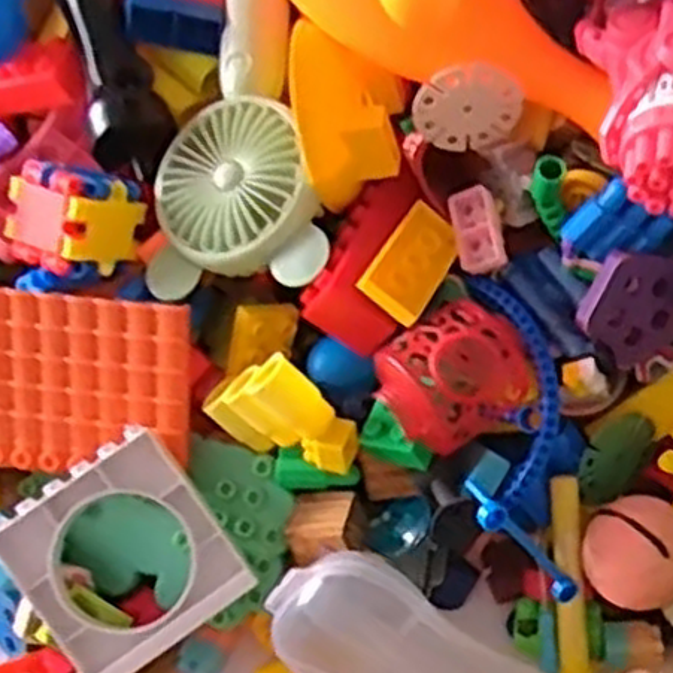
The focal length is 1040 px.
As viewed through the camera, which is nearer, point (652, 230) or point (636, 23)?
point (636, 23)

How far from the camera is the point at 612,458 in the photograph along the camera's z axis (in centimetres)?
51.5

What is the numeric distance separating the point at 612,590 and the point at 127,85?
1.120ft

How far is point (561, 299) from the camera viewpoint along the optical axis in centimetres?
50.8

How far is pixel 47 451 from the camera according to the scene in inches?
21.90

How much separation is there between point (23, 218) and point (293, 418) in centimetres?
16.8

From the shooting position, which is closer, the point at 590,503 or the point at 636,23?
the point at 636,23

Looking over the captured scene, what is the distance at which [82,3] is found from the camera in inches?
22.87

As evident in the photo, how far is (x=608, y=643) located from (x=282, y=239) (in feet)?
0.88

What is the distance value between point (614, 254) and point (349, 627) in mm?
221

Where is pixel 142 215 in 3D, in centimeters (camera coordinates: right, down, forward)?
(-9.7, -6.1, 55.6)

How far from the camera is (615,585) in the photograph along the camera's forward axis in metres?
0.49

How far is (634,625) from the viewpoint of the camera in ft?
1.73

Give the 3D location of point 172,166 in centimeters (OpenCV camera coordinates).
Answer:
(-8.2, -8.6, 55.6)

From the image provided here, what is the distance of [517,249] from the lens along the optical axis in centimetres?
52.8

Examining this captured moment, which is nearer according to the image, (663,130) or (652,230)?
(663,130)

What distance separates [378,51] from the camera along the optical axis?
0.53 m

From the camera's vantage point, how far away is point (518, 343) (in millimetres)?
492

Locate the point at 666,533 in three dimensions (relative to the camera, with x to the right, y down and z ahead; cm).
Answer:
(16.1, 9.6, 48.7)

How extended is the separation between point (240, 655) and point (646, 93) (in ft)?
1.16

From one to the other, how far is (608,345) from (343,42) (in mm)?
197
